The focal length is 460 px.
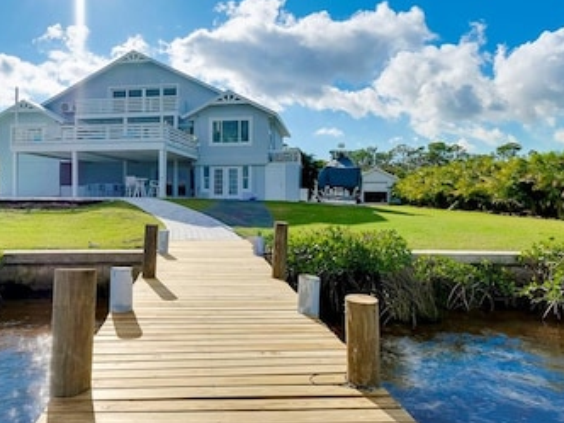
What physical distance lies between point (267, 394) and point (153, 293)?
3.82m

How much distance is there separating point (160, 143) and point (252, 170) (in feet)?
20.1

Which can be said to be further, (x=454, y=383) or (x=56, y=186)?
(x=56, y=186)

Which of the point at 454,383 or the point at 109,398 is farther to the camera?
the point at 454,383

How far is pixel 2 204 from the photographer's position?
58.8ft

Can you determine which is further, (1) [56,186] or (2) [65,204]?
(1) [56,186]

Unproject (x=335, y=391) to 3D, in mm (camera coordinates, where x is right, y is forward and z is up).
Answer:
(386, 3763, -1407)

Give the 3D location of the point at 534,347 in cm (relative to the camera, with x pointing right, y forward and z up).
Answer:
(412, 842, -225)

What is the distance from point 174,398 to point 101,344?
157cm

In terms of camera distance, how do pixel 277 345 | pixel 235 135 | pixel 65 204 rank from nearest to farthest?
pixel 277 345, pixel 65 204, pixel 235 135

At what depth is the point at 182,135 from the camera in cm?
2357

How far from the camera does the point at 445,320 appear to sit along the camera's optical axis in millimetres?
9792

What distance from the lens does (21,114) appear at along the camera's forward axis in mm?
25329

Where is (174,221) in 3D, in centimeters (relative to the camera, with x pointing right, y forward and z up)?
(-376, 1537, -33)

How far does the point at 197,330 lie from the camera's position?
529 cm

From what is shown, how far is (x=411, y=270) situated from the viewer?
32.4 feet

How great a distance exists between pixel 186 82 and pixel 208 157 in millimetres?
4836

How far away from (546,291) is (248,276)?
6.14 metres

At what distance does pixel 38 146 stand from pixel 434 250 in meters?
19.5

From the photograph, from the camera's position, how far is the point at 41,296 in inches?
364

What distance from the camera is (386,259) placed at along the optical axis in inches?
385

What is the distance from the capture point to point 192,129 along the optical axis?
2640cm

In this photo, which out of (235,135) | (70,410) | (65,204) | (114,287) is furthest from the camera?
(235,135)
